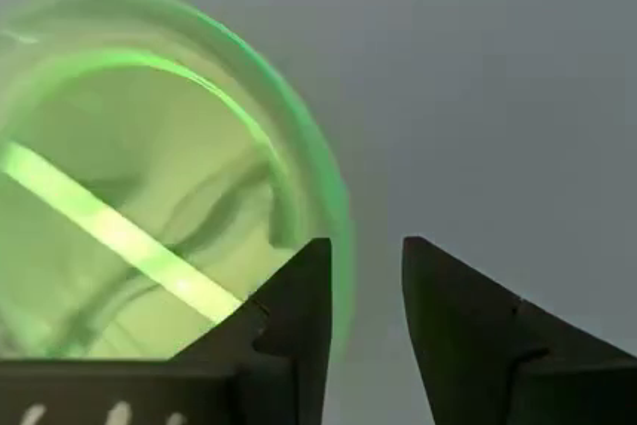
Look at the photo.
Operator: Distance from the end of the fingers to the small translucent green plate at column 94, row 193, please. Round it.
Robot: Approx. 4 in.
